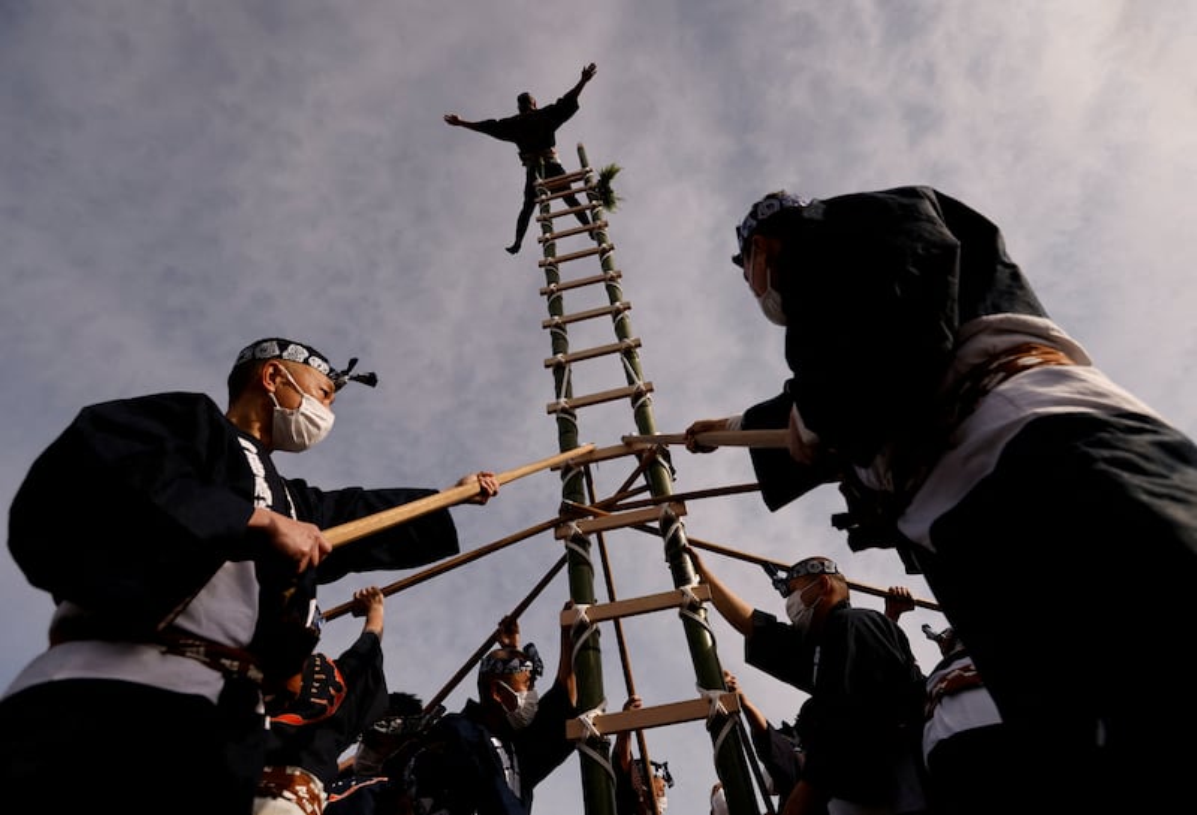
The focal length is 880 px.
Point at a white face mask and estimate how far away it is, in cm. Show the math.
Pixel: (769, 293)
Opposite edges: (748, 244), (780, 325)
Span in pixels = √((780 − 748)² + (325 − 244)²) = 87 px
Physical span ≈ 15.1 cm
Distance = focal length × physical span ÷ span in pixels = 880 × 15.1 ÷ 87 = 152.7 cm
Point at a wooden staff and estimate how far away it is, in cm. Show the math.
Pixel: (745, 555)
Opposite edges: (569, 504), (937, 609)
Span in pixels = √((937 − 569)² + (609 − 504)²) = 383 px
Physical span ≈ 112.4 cm
Distance = focal length × physical span ÷ span in pixels = 880 × 112.4 ÷ 383 = 258.3 cm
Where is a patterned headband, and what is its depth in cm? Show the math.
Pixel: (304, 358)
Opposite edges: (246, 346), (377, 379)
Span in pixels = √((377 − 246)² + (379 − 346)²) = 135 px
Physical span ≈ 28.0 cm
Distance = focal length × physical span ÷ span in pixels = 880 × 28.0 ÷ 135 = 182.5 cm
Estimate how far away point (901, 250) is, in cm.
116.2
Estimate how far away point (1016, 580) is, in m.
0.986
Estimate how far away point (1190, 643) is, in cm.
84.4
